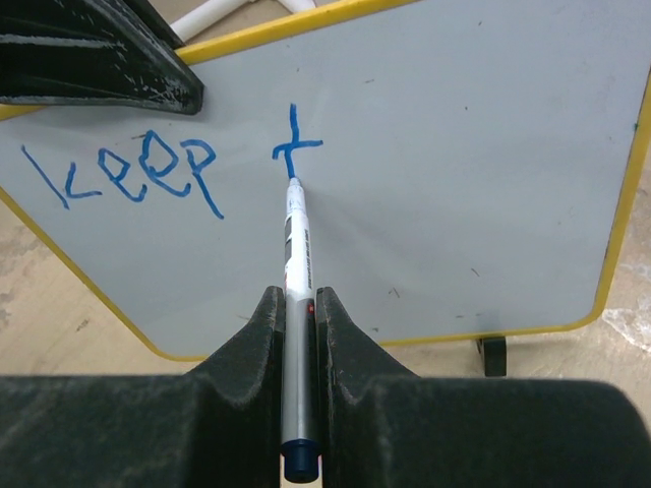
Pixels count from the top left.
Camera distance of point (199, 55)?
~165 mm.
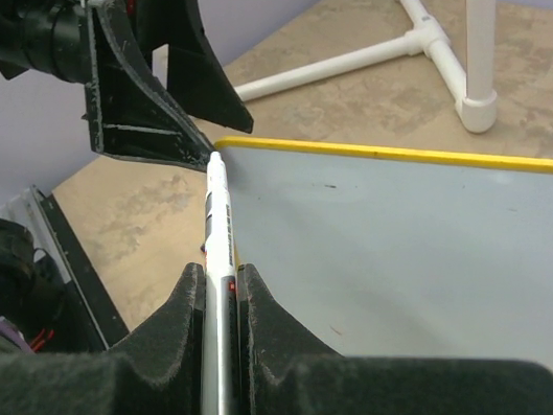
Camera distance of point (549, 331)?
~279 mm.
